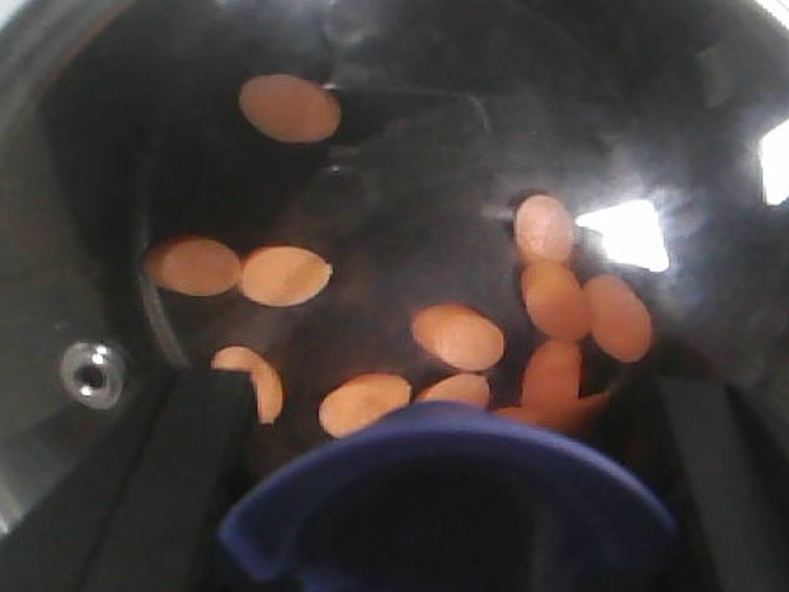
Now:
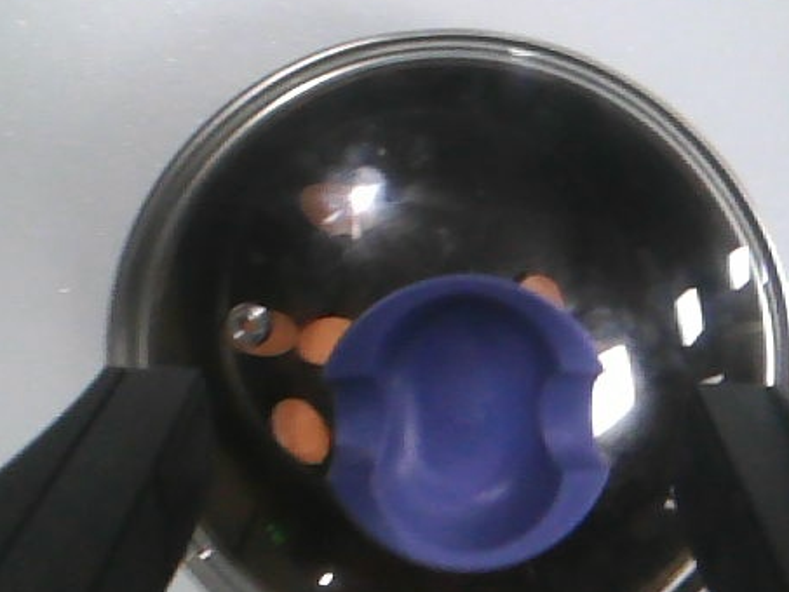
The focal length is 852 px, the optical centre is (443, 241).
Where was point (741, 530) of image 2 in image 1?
on the gripper
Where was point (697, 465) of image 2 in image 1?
on the gripper
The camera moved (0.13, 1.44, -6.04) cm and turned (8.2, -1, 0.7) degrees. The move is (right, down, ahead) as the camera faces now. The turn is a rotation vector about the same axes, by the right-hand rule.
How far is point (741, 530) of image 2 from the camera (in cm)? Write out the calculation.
Same point in image 1: it moves with the camera, so can't triangulate
Estimated depth ≈ 8.9 cm
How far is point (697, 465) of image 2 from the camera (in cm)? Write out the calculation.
Same point in image 1: it moves with the camera, so can't triangulate
Estimated depth ≈ 10.3 cm
